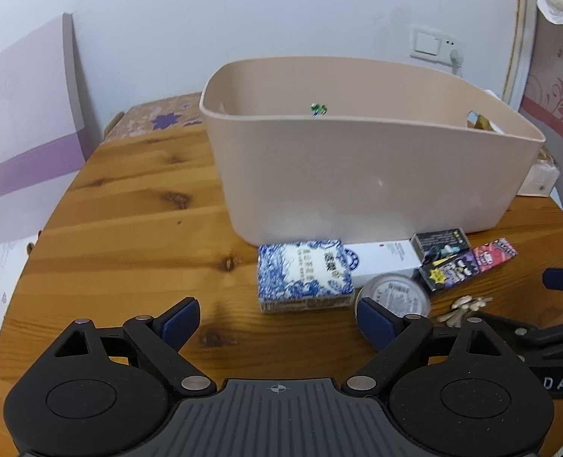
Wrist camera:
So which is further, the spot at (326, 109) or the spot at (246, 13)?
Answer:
spot at (246, 13)
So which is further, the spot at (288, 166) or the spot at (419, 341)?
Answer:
spot at (288, 166)
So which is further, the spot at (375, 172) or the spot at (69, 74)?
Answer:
spot at (69, 74)
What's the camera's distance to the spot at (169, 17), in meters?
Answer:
0.434
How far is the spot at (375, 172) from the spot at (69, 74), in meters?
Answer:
0.647
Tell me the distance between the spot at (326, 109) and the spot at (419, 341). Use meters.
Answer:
0.281
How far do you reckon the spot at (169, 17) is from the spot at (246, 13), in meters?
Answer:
0.164
